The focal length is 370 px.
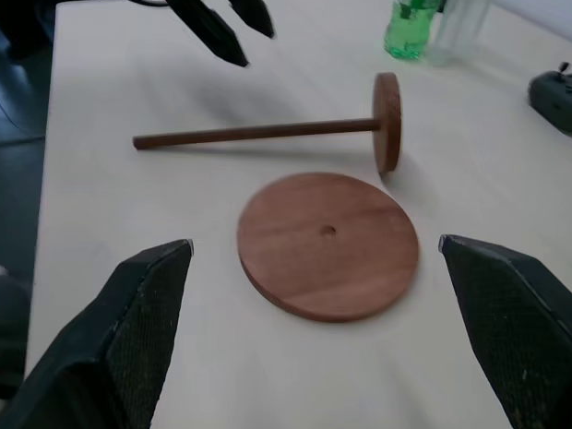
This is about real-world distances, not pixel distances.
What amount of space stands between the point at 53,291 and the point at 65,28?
464 mm

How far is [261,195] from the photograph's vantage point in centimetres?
30.7

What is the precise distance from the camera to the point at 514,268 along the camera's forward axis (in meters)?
0.072

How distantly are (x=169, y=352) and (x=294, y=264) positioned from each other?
182mm

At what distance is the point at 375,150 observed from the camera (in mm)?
362

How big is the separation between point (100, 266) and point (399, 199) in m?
0.253

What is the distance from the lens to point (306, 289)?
0.249 m

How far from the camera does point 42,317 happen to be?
0.234 metres

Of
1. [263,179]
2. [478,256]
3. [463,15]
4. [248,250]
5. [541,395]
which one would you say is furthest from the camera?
[463,15]

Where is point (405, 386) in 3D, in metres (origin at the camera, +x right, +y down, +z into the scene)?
(0.071, 0.102, 0.214)

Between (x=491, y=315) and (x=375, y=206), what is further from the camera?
(x=375, y=206)

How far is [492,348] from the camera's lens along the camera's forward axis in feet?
0.255

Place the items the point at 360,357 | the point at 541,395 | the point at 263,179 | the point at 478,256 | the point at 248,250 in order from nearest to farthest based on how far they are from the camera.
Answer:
the point at 541,395 → the point at 478,256 → the point at 360,357 → the point at 248,250 → the point at 263,179

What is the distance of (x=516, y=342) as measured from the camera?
0.070 m

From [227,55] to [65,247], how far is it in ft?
0.685

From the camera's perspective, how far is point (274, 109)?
41.3cm

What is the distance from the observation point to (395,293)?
0.251 m

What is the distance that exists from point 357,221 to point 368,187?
0.044 metres

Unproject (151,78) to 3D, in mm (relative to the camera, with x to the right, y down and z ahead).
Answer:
(-165, -167, 443)

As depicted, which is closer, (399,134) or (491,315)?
(491,315)

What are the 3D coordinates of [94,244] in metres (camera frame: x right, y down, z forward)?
(-0.146, 0.023, 0.274)

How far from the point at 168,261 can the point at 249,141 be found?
11.82 inches
